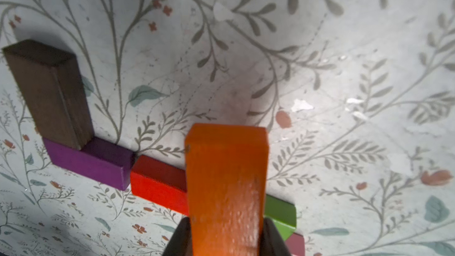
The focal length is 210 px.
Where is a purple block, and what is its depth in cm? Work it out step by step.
Position in the image: (104, 161)
Endpoints: (43, 138), (129, 171)
Size in the image = √((129 − 43)² + (171 − 138)²) = 92 px
Real size ≈ 6.3 cm
Distance = focal length × real size ÷ size in the image = 210 × 6.3 ÷ 92 = 14.4 cm
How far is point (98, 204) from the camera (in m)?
0.225
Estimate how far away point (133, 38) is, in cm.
10.2
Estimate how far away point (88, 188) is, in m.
0.207
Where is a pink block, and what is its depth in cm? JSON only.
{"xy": [296, 245], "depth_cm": 15.9}
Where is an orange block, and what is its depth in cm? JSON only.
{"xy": [226, 150], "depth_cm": 6.9}
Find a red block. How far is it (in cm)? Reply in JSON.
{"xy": [158, 181], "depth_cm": 14.3}
